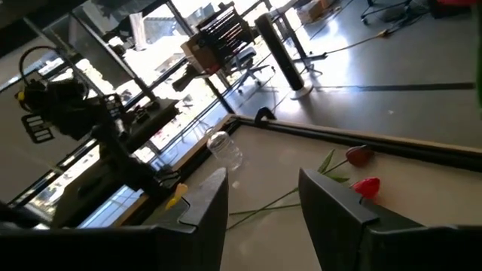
Operator: Relative move from jaws to the red tulip @ (367,187)? Reply in plain English.
Robot: 6.8 inches to the right, 5.8 inches down and 8.8 inches forward from the fingertips.
Operator: whats the distance gripper tips -> the leaf @ (325,164)
Tell me briefly.
Robot: Around 16.4 inches to the leaf @ (325,164).
